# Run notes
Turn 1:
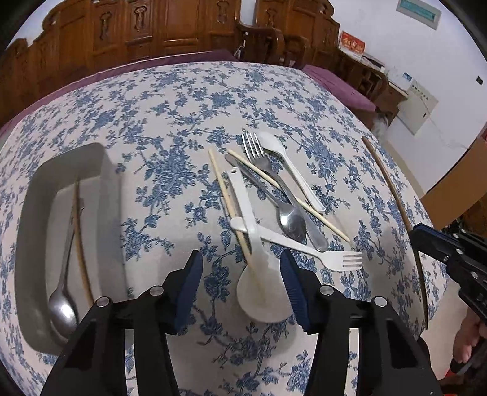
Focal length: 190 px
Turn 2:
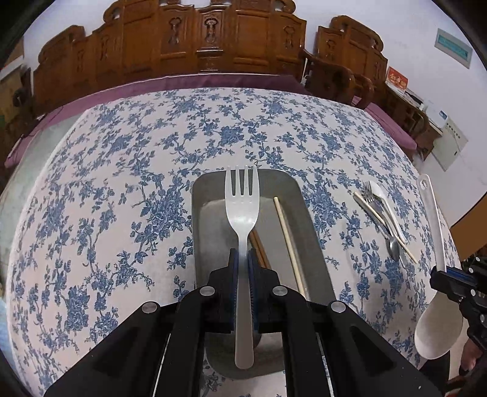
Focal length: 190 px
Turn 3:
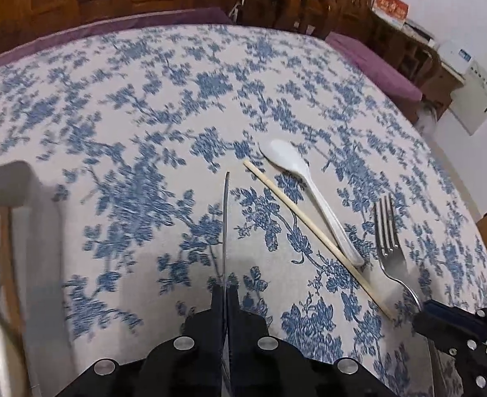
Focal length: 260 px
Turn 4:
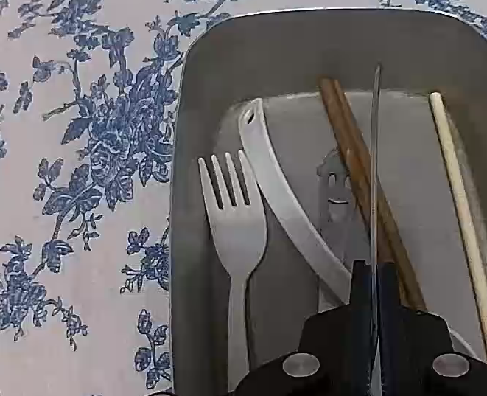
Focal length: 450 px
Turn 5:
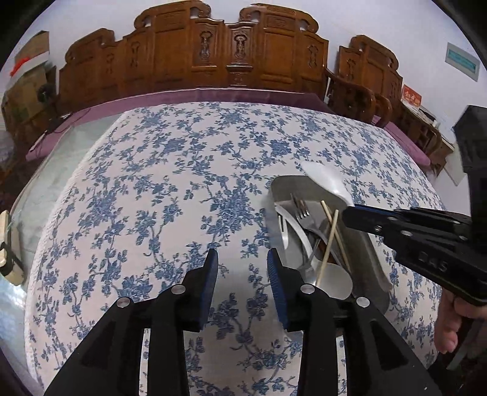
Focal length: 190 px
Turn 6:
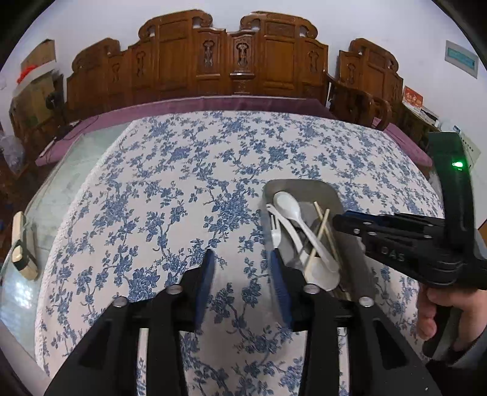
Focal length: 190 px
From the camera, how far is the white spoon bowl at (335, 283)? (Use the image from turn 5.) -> about 19.6 centimetres
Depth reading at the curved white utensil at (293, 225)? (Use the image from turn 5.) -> about 23.8 centimetres
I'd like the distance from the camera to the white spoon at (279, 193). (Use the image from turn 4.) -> about 17.0 centimetres
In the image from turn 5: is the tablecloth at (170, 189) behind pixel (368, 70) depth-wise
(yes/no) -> no
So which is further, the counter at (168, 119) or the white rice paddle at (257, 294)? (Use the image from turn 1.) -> the counter
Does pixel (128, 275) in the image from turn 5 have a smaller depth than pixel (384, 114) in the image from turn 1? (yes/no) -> yes
